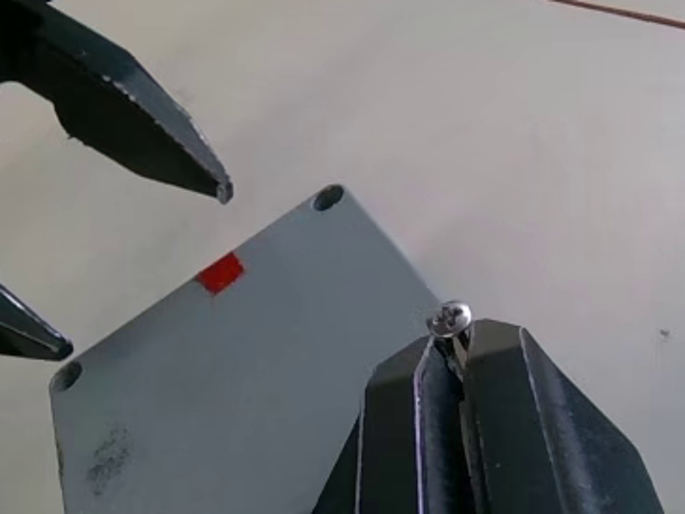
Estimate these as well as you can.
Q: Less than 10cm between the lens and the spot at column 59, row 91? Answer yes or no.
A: no
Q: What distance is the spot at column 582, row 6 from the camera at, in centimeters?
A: Looks like 30cm.
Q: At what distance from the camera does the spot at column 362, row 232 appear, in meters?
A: About 0.15m.
